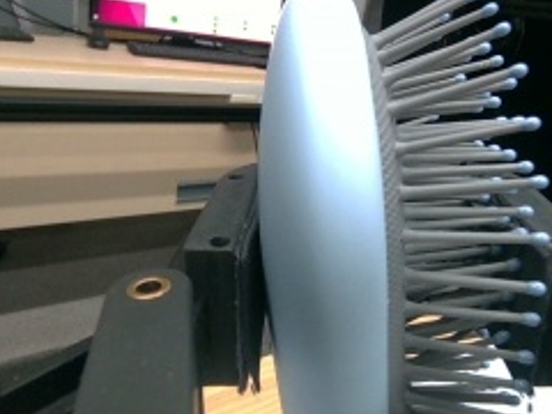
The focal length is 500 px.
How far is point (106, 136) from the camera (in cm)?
124.8
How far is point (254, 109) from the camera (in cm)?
110.3
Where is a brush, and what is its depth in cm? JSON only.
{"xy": [394, 231], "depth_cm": 7.3}
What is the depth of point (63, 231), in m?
1.84
